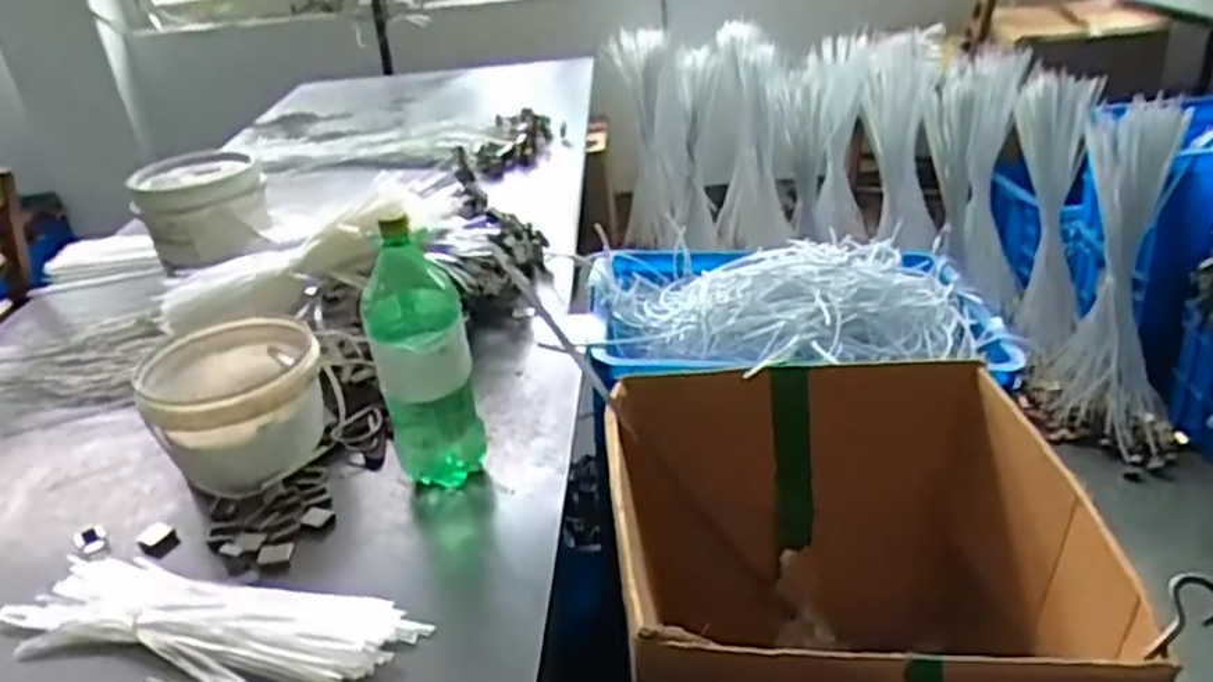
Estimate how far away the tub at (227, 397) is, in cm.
113.1
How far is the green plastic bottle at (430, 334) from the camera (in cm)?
101.8
